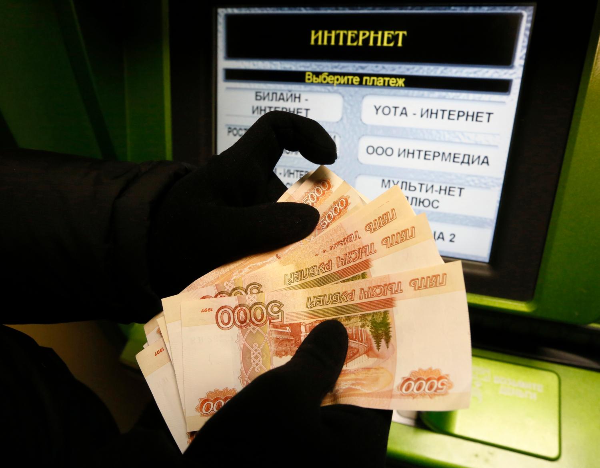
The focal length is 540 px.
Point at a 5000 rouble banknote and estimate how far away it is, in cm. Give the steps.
Location: (378, 331)
Opposite edges: (183, 350), (469, 333)
Size in pixels = sqrt((469 - 183)**2 + (350 - 333)**2) = 287 px
Physical size ~ 16.8 cm
Distance = focal length * physical size / size in pixels = 540 * 16.8 / 287 = 31.6 cm
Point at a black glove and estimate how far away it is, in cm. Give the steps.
Location: (235, 203)
Opposite edges: (152, 278), (321, 127)
Size in pixels = sqrt((321 - 152)**2 + (278 - 127)**2) = 227 px
Physical size ~ 13.6 cm
Distance = focal length * physical size / size in pixels = 540 * 13.6 / 227 = 32.4 cm
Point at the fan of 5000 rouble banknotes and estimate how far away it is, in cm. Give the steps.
Location: (311, 291)
Opposite edges: (139, 356), (463, 281)
Size in pixels = sqrt((463 - 139)**2 + (356 - 281)**2) = 333 px
Physical size ~ 19.8 cm
Distance = focal length * physical size / size in pixels = 540 * 19.8 / 333 = 32.1 cm
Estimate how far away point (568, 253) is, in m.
0.363
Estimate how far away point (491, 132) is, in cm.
37.7
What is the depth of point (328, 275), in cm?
33.9
